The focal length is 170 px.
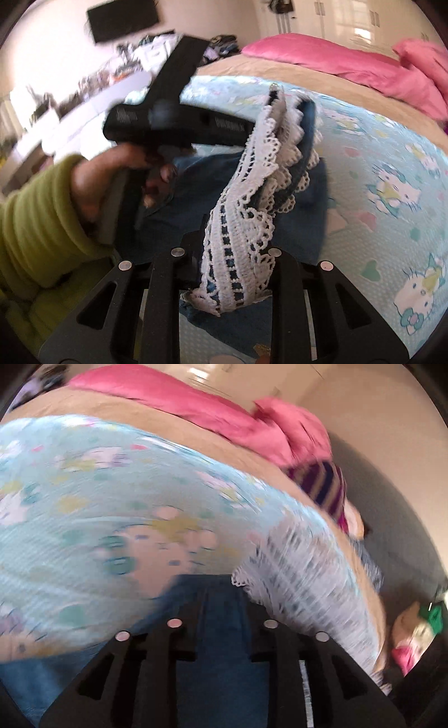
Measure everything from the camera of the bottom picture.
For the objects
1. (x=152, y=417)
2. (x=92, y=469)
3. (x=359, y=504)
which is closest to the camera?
(x=92, y=469)

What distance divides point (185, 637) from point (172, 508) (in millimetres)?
172

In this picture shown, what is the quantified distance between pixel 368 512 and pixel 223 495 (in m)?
1.201

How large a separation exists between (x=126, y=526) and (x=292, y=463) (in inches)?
38.02

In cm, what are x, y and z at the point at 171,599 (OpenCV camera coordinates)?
(-4.2, 4.2, 13.2)

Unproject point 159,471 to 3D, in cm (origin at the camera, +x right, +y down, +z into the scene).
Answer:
(-9.9, -12.2, 23.9)

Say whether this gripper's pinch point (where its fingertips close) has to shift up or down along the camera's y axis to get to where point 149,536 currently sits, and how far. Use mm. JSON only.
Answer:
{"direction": "up", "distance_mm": 48}

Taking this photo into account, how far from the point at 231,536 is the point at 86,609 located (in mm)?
194

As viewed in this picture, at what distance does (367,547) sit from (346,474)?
65.1 centimetres

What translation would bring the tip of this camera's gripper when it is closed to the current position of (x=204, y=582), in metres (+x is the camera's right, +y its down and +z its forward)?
(-0.015, -0.005, 0.016)

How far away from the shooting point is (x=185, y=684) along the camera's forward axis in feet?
0.302

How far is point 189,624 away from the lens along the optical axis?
0.073 metres

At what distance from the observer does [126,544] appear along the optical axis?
147 millimetres

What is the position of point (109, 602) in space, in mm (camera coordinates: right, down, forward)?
(-90, 42, 110)

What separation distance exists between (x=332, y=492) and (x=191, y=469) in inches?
32.16

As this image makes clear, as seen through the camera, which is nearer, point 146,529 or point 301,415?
point 146,529

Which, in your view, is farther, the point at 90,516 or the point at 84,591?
the point at 90,516

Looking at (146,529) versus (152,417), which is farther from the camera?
(152,417)

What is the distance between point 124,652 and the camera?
5.0 cm

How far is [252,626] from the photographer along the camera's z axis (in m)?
0.072

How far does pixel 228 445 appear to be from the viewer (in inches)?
22.31

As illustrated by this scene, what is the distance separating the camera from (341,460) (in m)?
1.135

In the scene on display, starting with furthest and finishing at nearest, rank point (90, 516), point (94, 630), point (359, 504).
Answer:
point (359, 504) → point (90, 516) → point (94, 630)

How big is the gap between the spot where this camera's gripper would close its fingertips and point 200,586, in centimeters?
2.2

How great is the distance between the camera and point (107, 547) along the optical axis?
13.3cm

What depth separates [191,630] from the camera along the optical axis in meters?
0.070

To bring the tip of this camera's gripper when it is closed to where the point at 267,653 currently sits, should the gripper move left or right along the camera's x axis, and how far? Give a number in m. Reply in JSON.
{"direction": "right", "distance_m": 0.019}
